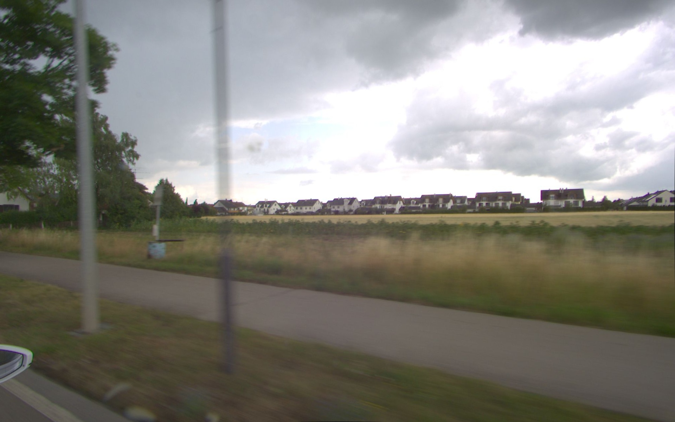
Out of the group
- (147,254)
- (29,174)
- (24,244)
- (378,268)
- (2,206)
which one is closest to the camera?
(378,268)

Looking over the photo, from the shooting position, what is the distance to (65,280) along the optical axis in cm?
899

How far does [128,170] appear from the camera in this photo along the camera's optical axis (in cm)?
4916

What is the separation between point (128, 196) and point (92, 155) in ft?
173

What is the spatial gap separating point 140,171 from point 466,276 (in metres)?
57.0

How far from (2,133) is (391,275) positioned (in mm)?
8139

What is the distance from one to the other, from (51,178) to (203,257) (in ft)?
146

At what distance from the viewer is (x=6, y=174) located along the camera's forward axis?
16.2 m

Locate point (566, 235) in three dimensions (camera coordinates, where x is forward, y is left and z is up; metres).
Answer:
(15.25, -10.10, -0.75)

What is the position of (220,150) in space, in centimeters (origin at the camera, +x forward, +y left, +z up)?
(316, 108, 59)

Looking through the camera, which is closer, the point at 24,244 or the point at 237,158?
the point at 237,158

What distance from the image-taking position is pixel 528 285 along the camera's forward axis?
604 cm

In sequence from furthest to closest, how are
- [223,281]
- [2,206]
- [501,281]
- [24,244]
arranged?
[2,206] > [24,244] > [223,281] > [501,281]

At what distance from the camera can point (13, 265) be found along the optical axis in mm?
12479

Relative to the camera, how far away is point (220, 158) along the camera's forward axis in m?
3.16

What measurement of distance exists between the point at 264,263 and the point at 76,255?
1061cm

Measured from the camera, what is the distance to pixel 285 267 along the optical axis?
28.9 feet

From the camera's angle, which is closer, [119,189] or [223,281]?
[223,281]

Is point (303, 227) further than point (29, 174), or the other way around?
point (303, 227)

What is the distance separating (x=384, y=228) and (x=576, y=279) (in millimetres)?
20939

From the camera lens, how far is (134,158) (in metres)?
49.3

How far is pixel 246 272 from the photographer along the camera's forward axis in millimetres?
9383

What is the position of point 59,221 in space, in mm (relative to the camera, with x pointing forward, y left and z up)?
(43988, 35416, -515)
